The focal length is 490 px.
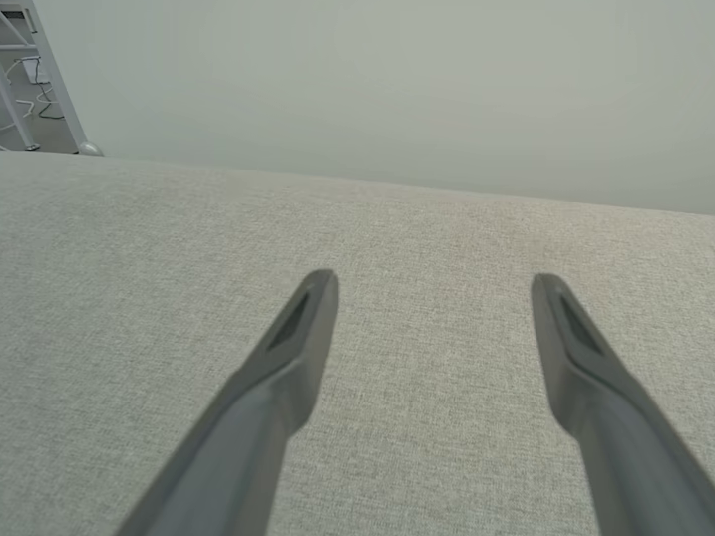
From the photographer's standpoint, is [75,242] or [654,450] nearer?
[654,450]

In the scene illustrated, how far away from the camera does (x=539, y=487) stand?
0.225 meters

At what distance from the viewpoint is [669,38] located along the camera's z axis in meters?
0.486

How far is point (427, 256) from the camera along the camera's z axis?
366mm

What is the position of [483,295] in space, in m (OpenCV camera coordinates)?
(0.085, 0.019, 0.326)

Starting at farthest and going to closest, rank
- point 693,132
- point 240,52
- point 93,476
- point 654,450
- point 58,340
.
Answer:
1. point 240,52
2. point 693,132
3. point 58,340
4. point 93,476
5. point 654,450

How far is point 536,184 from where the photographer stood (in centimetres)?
64.5

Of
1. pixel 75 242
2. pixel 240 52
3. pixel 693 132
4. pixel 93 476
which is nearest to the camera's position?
pixel 93 476

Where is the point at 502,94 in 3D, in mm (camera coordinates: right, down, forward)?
(180, -217, 586)

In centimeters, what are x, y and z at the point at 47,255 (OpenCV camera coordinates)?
(-22.9, -1.0, 39.1)

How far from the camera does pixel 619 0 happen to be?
0.481 m

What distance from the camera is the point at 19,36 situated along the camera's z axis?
8.552 ft

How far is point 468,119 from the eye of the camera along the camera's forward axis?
620mm

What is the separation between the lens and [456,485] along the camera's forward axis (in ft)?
0.755

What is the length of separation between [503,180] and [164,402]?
52.1cm

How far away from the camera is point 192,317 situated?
1.074 feet

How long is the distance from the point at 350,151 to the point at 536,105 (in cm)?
26.9

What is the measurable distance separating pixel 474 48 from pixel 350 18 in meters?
0.157

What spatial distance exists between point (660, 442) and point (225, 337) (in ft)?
0.905

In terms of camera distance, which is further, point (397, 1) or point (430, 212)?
point (397, 1)

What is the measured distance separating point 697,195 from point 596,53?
0.233 meters

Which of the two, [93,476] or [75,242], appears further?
[75,242]

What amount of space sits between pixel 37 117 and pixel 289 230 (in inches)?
68.09
